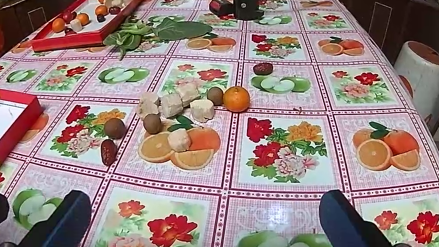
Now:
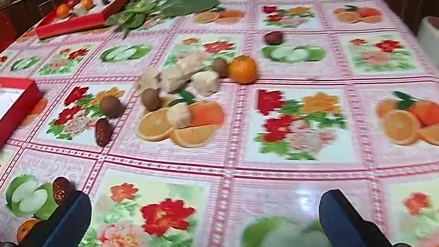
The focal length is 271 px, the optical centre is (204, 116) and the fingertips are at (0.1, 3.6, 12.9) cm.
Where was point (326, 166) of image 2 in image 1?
[309, 187]
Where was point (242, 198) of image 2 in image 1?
[237, 215]
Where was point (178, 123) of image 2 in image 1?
[178, 147]
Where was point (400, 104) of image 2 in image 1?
[375, 133]
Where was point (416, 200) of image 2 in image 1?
[386, 217]
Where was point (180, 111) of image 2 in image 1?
[180, 136]
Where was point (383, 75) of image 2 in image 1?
[361, 107]
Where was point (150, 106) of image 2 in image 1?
[151, 130]
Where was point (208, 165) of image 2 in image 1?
[206, 186]
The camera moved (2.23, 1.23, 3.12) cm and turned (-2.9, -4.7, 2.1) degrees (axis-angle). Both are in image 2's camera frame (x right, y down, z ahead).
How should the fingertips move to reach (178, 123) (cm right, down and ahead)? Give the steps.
Same point in image 1: (178, 147)
Lens distortion: small
Without the rotation = (178, 147) rotated by (2.9, 4.7, -2.1) degrees = (201, 134)
Disparity in x = 201 − 178 = 23 px
Pixels from centre = 201 − 204 = -3 px
Depth = (focal length × move right − pixels from centre × move ahead) ÷ disparity = (271 × 2.23 − (-3) × 3.12) ÷ 23 = (604.33 − (-9.36)) ÷ 23 = 613.69 ÷ 23 = 26.7 cm
Right of the camera = (x − centre x) × depth ÷ focal length = (178 − 204) × 26.7 ÷ 271 = -2.6 cm
Down from the camera = (y − centre y) × depth ÷ focal length = (123 − 116) × 26.7 ÷ 271 = 0.7 cm
Offset = (right, down, depth) − fingertips = (-2.6, 0.7, 26.7) − (0.1, 3.6, 12.9) = (-2.7, -2.9, 13.8) cm
Between the fingers? no
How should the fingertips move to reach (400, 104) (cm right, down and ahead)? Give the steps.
Same point in image 1: (375, 133)
Lens distortion: too large to triangulate
Depth by eye ≈ 22.9 cm
Right of the camera ≈ 20.6 cm
Down from the camera ≈ -1.2 cm
Offset = (right, down, depth) − fingertips = (20.6, -1.2, 22.9) − (0.1, 3.6, 12.9) = (20.5, -4.8, 10.0) cm
Between the fingers? no
